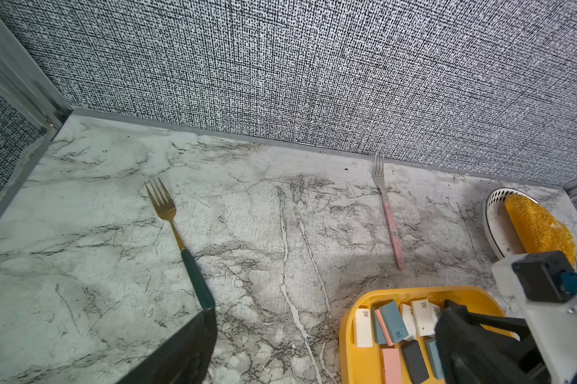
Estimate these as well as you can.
Operator: Quick one: depth of the green-handled fork at column 161, row 199?
Robot: Somewhere near 32 cm.
Operator: Would a move to the left bring the gripper in line with the green-handled fork at column 161, row 199? Write 1 for yes and 0 for no.
Robot: 1
Operator: Determine whether the pink-handled fork at column 377, row 168 or the dark eraser at column 413, row 357 is closer to the gripper's fingertip.
Robot: The dark eraser is the nearer one.
